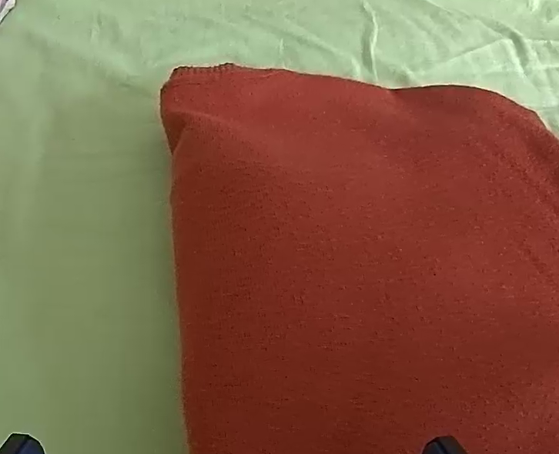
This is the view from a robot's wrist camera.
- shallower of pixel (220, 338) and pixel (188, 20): Pixel (220, 338).
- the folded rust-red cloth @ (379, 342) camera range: 15.9 cm.
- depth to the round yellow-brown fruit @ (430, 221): Not found.
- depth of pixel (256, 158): 21.9 cm.
